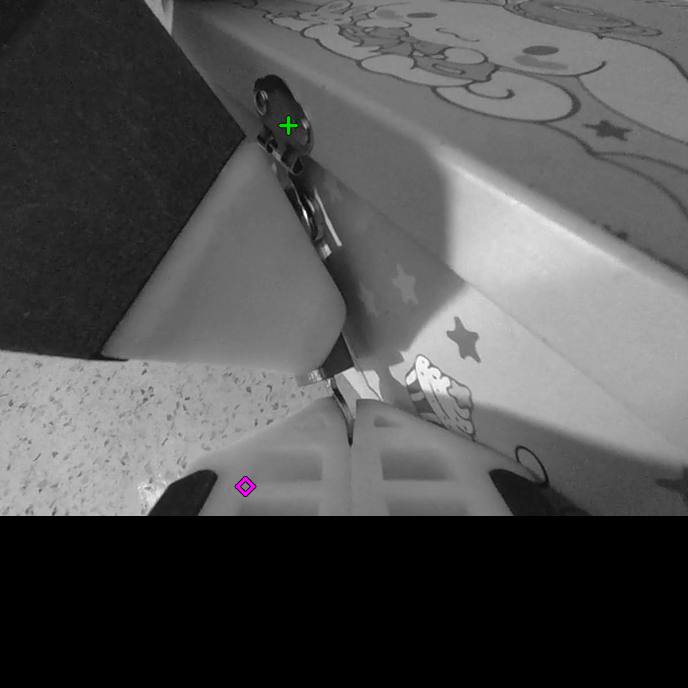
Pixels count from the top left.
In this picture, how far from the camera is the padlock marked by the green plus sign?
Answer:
7 centimetres
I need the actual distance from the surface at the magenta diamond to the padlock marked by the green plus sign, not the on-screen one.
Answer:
6 centimetres
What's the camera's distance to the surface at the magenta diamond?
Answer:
6 centimetres
